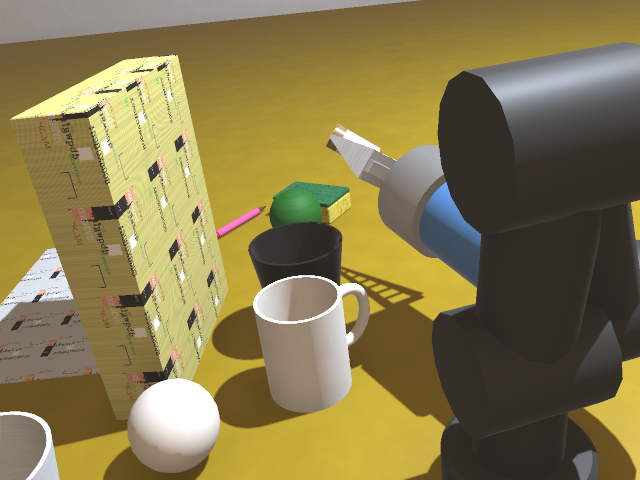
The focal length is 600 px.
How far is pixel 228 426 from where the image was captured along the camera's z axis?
485 millimetres

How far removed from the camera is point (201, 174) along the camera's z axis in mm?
611

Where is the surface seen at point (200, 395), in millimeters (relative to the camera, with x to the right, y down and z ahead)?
(-87, 113, 436)

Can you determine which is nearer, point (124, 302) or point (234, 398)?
point (124, 302)

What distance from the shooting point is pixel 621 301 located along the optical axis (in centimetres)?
33.9

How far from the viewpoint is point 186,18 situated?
3359mm

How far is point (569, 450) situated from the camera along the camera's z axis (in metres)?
0.380

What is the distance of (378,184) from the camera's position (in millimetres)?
517

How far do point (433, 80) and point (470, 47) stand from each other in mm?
408

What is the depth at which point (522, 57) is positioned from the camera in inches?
62.38

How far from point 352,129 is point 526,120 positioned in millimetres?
960

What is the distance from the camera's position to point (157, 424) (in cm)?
41.4

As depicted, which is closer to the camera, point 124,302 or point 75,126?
point 75,126

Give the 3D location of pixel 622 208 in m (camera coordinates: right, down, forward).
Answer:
(0.145, -0.015, 0.289)

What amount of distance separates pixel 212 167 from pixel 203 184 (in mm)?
471

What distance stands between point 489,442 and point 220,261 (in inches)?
14.69

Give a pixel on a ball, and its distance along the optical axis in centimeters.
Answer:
(295,208), 72.9 centimeters

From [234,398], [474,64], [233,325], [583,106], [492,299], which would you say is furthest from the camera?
[474,64]

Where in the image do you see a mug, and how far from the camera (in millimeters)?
(308,345), 459 millimeters
